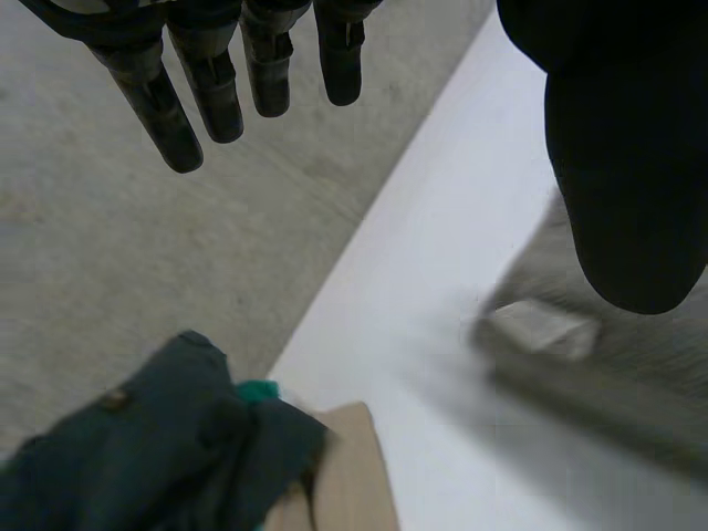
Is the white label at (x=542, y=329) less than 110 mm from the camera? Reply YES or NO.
NO
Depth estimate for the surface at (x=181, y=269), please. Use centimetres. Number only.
62.8
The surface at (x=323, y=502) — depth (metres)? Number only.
0.274
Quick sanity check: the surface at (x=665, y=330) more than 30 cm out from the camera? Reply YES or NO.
NO
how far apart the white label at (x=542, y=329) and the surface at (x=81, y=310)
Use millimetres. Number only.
590
